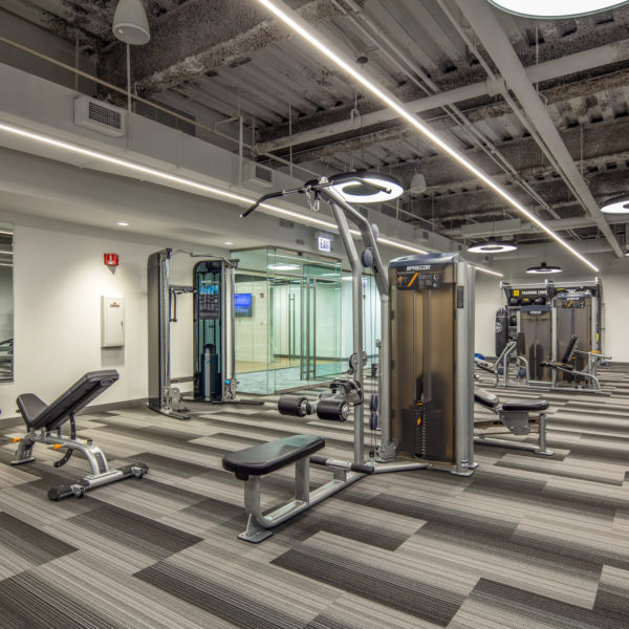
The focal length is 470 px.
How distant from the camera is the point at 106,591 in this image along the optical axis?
2.34m

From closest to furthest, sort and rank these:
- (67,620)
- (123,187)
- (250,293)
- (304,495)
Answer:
(67,620) → (304,495) → (123,187) → (250,293)

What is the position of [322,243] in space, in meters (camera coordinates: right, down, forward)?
(0.16, -1.42, 9.37)

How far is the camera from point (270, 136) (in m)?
6.83

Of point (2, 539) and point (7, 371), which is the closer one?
point (2, 539)

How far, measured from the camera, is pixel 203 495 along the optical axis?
142 inches

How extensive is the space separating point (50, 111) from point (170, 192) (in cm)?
230

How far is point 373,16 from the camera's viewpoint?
4.23 metres

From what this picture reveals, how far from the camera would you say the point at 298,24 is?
2719mm

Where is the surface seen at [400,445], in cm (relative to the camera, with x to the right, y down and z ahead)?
(81, 123, 439)

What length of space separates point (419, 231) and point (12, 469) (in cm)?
854

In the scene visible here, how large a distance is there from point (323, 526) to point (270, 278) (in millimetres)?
5928

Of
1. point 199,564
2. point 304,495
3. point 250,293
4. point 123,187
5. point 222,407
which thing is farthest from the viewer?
point 250,293

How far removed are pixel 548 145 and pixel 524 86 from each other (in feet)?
5.25

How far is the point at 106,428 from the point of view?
5.84 meters

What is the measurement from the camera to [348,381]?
11.4ft

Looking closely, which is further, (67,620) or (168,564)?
(168,564)

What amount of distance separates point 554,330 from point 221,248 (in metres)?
6.81

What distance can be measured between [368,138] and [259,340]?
16.2ft

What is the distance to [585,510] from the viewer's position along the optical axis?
11.0 feet

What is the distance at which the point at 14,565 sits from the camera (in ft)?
8.46

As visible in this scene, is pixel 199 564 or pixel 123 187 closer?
pixel 199 564

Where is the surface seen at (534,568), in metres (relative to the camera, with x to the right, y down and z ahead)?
(1.19, 1.38, 2.54)
